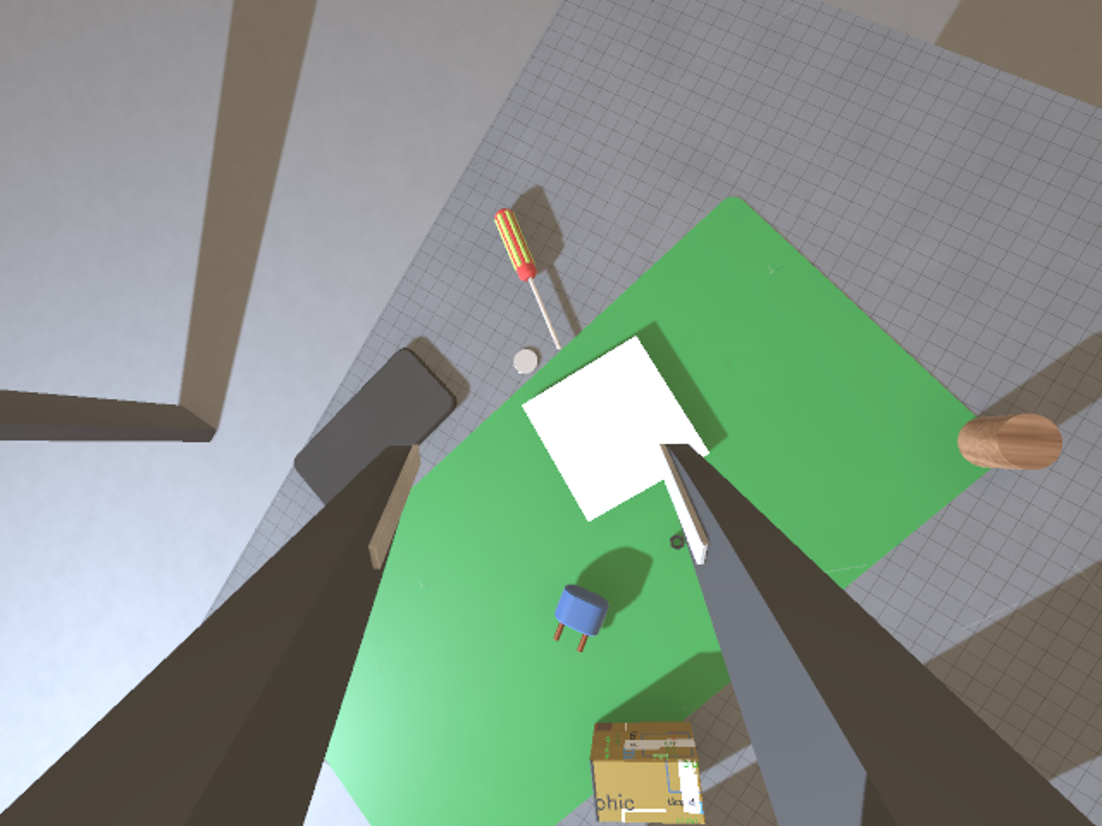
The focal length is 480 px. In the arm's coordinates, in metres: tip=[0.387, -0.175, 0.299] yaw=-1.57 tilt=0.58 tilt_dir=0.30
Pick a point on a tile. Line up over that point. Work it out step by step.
Tile: pixel (610, 427)
Spot straight below the gripper: (596, 447)
Gap right in the image ≈ 0.011 m
Gap up in the image ≈ 0.016 m
Image right, in the arm's axes = (cos(yaw), sin(yaw)) = (cos(-1.57), sin(-1.57)) = (0.001, -1.000)
Image up, in the arm's axes = (-sin(yaw), cos(yaw)) = (1.000, 0.001)
Move = gap right × image right + gap up × image up = 0.011 × (0.001, -1.000) + 0.016 × (1.000, 0.001) = (0.016, -0.011) m
Target = tip + move = (0.387, -0.175) + (0.016, -0.011) = (0.403, -0.186) m
Distance to move = √(0.016² + (-0.011)²) = 0.019 m
Already lined up (within 0.02 m)? 0.019 < 0.02, so yes
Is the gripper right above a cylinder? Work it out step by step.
Cylinder: pixel (1011, 441)
Spot straight below the gripper: (596, 447)
Gap right in the image ≈ 0.257 m
Gap up in the image ≈ 0.003 m
Image right, in the arm's axes = (cos(yaw), sin(yaw)) = (cos(-1.57), sin(-1.57)) = (0.001, -1.000)
Image up, in the arm's axes = (-sin(yaw), cos(yaw)) = (1.000, 0.001)
Move = gap right × image right + gap up × image up = 0.257 × (0.001, -1.000) + 0.003 × (1.000, 0.001) = (0.003, -0.257) m
Target = tip + move = (0.387, -0.175) + (0.003, -0.257) = (0.390, -0.432) m
Distance to move = √(0.003² + (-0.257)²) = 0.257 m
Lined up (within 0.02 m)? 0.257 ≥ 0.02, so no
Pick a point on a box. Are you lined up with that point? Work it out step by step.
Box: pixel (646, 773)
Spot straight below the gripper: (596, 447)
Gap right in the image ≈ 0.032 m
Gap up in the image ≈ -0.210 m
Image right, in the arm's axes = (cos(yaw), sin(yaw)) = (cos(-1.57), sin(-1.57)) = (0.001, -1.000)
Image up, in the arm's axes = (-sin(yaw), cos(yaw)) = (1.000, 0.001)
Move = gap right × image right + gap up × image up = 0.032 × (0.001, -1.000) + (-0.210) × (1.000, 0.001) = (-0.210, -0.032) m
Target = tip + move = (0.387, -0.175) + (-0.210, -0.032) = (0.177, -0.207) m
Distance to move = √((-0.210)² + (-0.032)²) = 0.212 m
Lined up (within 0.02 m)? 0.212 ≥ 0.02, so no
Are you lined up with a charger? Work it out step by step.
Charger: pixel (581, 613)
Spot straight below the gripper: (596, 447)
Gap right in the image ≈ -0.012 m
Gap up in the image ≈ -0.118 m
Image right, in the arm's axes = (cos(yaw), sin(yaw)) = (cos(-1.57), sin(-1.57)) = (0.001, -1.000)
Image up, in the arm's axes = (-sin(yaw), cos(yaw)) = (1.000, 0.001)
Move = gap right × image right + gap up × image up = -0.012 × (0.001, -1.000) + (-0.118) × (1.000, 0.001) = (-0.118, 0.012) m
Target = tip + move = (0.387, -0.175) + (-0.118, 0.012) = (0.269, -0.163) m
Distance to move = √((-0.118)² + 0.012²) = 0.119 m
Lined up (within 0.02 m)? 0.119 ≥ 0.02, so no
